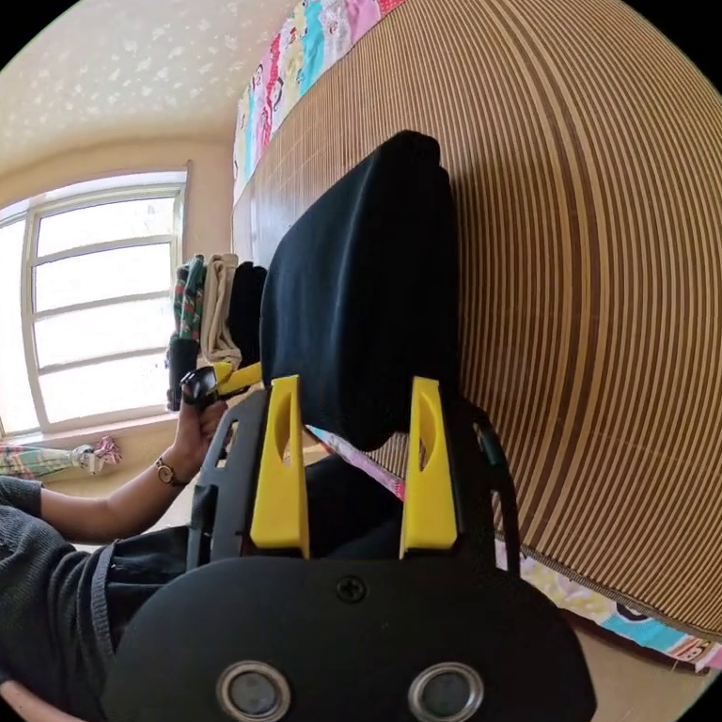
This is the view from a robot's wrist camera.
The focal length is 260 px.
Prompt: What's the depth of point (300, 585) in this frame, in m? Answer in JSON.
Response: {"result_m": 0.040}

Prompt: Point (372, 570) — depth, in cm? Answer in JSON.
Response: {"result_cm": 4.4}

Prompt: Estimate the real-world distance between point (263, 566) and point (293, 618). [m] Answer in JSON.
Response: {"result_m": 0.013}

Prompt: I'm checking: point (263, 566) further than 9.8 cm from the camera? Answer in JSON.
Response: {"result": false}

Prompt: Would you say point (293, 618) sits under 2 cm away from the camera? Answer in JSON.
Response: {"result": false}

